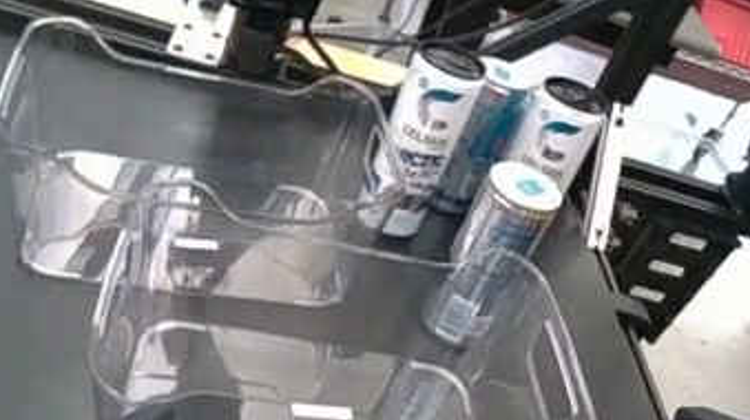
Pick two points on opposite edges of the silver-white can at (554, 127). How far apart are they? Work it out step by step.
Physical span ≈ 5.7 cm
Opposite edges: (525, 113), (591, 146)
Apparent span = √((591 - 525)² + (146 - 113)²) = 74 px
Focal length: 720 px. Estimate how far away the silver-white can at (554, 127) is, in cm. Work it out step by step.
Distance = focal length × physical span / apparent span = 720 × 5.7 / 74 = 55.5 cm
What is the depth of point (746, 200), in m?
0.846
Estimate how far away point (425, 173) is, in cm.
59.9
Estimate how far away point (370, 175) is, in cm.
56.7
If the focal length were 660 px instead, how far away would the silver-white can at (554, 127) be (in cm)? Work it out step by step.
Distance = focal length × physical span / apparent span = 660 × 5.7 / 74 = 50.8 cm
